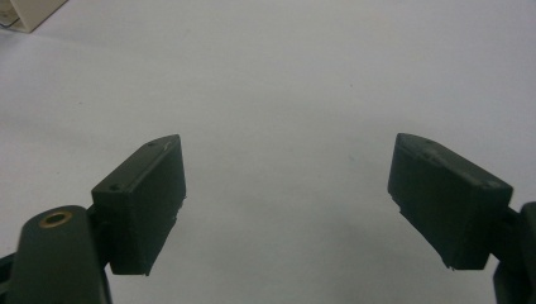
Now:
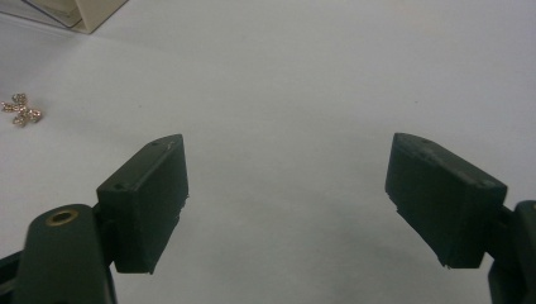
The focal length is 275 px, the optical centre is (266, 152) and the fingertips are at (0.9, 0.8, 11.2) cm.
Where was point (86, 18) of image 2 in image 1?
[24, 17]
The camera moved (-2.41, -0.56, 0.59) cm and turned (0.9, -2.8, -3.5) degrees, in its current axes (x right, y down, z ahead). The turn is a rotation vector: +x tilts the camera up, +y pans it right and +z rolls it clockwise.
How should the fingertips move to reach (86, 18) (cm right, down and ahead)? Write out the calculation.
Same point in image 1: (24, 17)
Lens distortion: small
With the camera's turn undone = (24, 17) rotated by (-0.9, 2.8, 3.5) degrees = (57, 14)
Shift in x = 57 - 86 = -29 px
Pixels from centre = 57 - 266 = -209 px
Depth = (focal length * move right - pixels from centre * move ahead) / shift = (275 * (-2.41) - (-209) * 0.59) / (-29) = (-662.75 - (-123.31)) / (-29) = -539.44 / (-29) = 18.6 cm
Right of the camera: about -12.3 cm
Down from the camera: about -9.2 cm
Offset = (right, down, depth) - fingertips = (-12.3, -9.2, 18.6) - (0.9, 0.8, 11.2) = (-13.2, -10.0, 7.4) cm
If I closed now, would that point be between the fingertips? no
